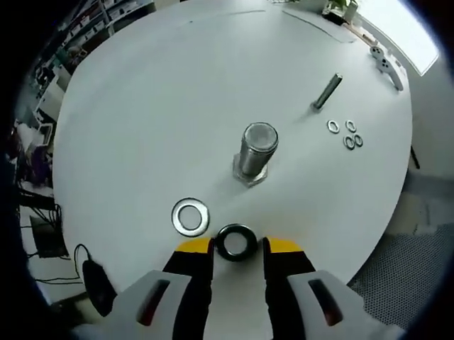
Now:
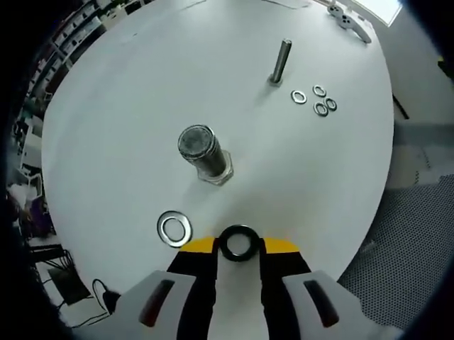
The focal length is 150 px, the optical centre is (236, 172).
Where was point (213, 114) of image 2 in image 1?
[257, 119]
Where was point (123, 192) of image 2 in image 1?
[144, 166]
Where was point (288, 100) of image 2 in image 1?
[323, 127]
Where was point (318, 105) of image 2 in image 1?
[347, 138]
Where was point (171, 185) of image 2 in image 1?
[200, 173]
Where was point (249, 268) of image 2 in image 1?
[253, 273]
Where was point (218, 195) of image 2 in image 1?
[245, 195]
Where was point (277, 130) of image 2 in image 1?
[309, 151]
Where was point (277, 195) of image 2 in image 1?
[297, 209]
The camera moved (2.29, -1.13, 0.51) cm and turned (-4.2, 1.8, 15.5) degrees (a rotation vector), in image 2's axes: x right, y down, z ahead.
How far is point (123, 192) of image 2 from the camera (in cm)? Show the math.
Match in image 1: (144, 166)
Lens distortion: too large to triangulate
Depth by eye ≈ 12.8 cm
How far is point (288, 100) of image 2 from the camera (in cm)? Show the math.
Match in image 1: (323, 127)
Lens distortion: too large to triangulate
Depth by eye ≈ 14.1 cm
